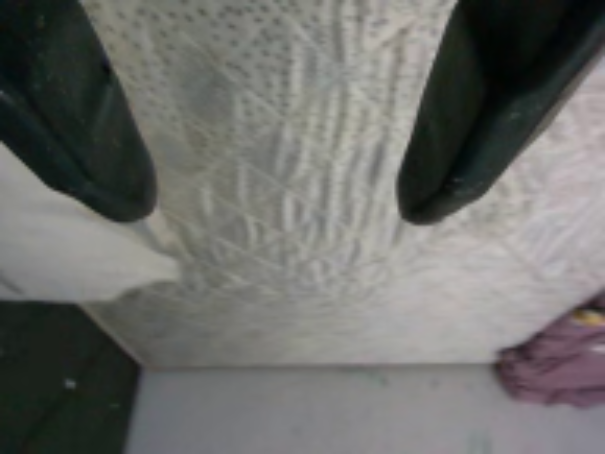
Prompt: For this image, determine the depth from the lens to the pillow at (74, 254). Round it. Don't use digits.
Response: forty-nine centimetres

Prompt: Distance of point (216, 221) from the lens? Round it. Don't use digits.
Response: sixty-eight centimetres

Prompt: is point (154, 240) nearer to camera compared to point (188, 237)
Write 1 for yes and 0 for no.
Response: 1

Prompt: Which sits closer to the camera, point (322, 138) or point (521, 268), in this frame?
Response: point (322, 138)

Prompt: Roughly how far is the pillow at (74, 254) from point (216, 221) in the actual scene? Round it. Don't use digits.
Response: twenty-four centimetres

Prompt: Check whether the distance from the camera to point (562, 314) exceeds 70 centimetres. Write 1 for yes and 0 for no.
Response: 1

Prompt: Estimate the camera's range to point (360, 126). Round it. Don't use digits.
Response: fifty-one centimetres

